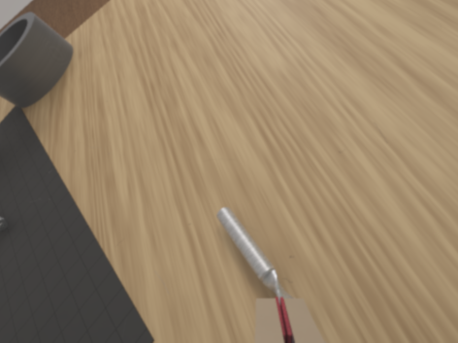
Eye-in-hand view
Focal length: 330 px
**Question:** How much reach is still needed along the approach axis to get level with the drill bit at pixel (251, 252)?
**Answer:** Around 1.5 inches to go.

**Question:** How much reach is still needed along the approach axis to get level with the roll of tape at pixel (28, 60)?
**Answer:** Around 9.1 inches to go.

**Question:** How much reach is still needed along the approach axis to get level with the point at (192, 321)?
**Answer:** Around 1.7 inches to go.

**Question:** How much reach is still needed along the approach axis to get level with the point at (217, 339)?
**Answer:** Around 1.4 inches to go.

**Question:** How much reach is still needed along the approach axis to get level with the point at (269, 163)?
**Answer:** Around 2.8 inches to go.

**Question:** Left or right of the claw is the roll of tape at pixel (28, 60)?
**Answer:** Hmm, left.

